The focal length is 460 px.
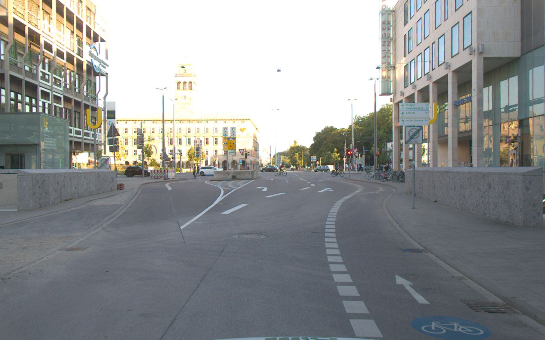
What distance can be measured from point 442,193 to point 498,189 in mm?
4485

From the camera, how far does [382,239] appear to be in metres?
10.2

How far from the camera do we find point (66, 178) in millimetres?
18721

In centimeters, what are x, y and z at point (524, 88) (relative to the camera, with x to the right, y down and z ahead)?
(1821, -550, 3371)

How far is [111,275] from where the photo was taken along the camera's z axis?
688 centimetres

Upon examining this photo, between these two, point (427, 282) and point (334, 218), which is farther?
point (334, 218)

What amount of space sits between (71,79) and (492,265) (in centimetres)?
4936

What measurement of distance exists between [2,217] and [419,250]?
42.6ft

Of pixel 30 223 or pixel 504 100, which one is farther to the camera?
pixel 504 100

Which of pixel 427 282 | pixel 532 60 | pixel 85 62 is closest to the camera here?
pixel 427 282

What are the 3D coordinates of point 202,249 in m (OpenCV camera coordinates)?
(-1.42, 1.50, 8.80)

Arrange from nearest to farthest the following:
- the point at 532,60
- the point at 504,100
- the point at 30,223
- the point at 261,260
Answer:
the point at 261,260
the point at 30,223
the point at 532,60
the point at 504,100

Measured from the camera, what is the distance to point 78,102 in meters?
48.5

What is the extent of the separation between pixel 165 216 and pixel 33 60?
1308 inches

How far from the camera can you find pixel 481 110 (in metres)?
34.3

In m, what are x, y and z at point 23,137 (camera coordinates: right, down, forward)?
(-13.76, -1.53, 24.92)

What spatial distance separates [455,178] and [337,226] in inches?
245

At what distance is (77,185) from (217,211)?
7.93 m

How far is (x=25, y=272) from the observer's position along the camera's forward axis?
7376mm

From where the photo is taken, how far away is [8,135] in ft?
81.9

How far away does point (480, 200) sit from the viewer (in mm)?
13951

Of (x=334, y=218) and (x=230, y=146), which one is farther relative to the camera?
(x=230, y=146)

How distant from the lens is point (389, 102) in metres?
60.1
